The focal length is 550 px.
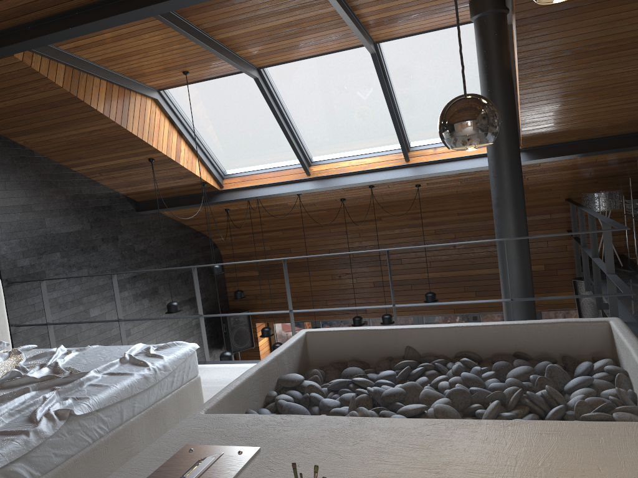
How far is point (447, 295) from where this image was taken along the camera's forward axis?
899 cm

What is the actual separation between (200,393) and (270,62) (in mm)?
3794

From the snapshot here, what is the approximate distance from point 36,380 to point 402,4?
157 inches

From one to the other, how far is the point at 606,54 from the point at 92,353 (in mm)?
4551

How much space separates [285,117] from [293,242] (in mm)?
3470

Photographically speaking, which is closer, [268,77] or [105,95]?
[105,95]

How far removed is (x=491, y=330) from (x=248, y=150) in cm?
491

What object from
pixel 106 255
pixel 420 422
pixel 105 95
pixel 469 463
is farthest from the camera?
pixel 106 255

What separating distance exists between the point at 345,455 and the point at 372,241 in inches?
298

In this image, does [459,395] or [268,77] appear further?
[268,77]

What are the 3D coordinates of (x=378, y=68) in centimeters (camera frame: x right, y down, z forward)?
(61, -174, 568)

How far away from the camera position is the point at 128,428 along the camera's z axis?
271 cm

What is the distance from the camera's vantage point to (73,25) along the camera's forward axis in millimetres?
4077

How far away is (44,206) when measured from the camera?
6.51 m

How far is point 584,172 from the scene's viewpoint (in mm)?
7003

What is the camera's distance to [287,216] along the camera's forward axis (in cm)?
878

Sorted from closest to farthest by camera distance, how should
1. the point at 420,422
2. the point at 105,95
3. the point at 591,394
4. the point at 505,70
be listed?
the point at 420,422
the point at 591,394
the point at 505,70
the point at 105,95

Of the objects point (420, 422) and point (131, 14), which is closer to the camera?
point (420, 422)

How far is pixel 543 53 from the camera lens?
4.57 meters

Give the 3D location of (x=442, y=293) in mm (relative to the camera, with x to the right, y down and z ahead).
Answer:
(2019, 909, 9021)

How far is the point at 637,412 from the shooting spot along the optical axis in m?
2.13

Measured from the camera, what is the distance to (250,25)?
16.1 feet

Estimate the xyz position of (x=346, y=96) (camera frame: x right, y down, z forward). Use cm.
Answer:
(32, -162, 634)
